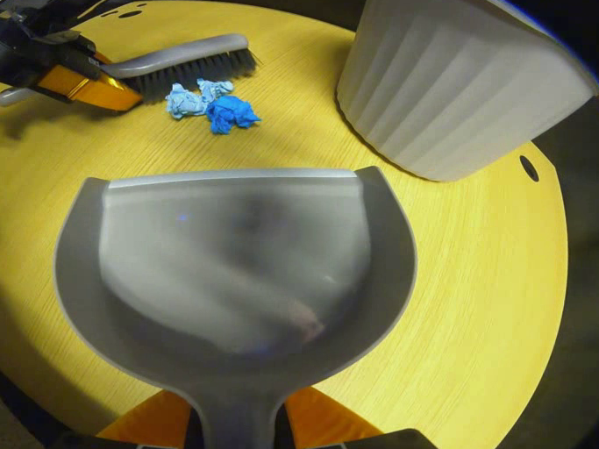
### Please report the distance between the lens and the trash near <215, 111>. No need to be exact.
24 centimeters

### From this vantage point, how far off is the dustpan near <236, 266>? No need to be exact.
17 centimeters

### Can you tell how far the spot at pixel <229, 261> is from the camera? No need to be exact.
17 centimeters

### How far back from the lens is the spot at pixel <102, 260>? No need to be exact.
15 centimeters

